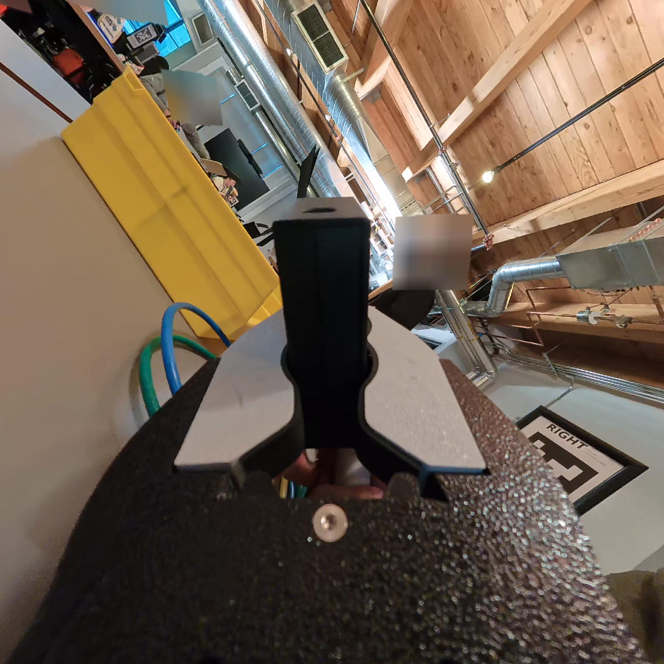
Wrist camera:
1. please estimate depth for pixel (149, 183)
28.7 cm
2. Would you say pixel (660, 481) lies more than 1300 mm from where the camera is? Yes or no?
yes
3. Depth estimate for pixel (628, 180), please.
197.0 cm
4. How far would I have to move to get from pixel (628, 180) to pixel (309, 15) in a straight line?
353.5 cm
